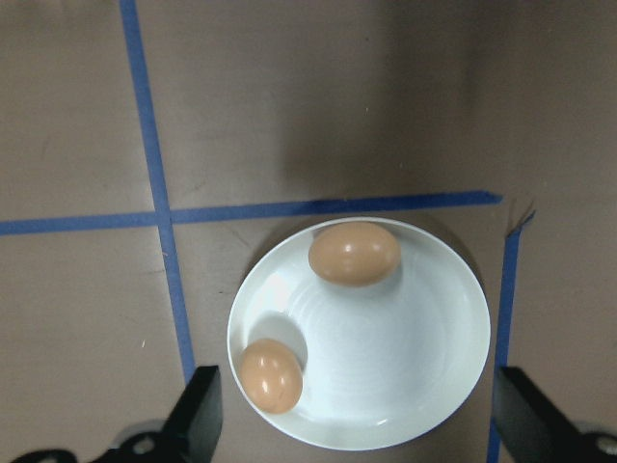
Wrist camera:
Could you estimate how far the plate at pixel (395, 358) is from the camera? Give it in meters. 0.335 m
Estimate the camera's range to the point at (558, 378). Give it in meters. 0.348 m
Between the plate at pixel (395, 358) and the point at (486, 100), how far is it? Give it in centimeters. 19.2 cm
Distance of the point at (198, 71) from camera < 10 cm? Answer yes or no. No
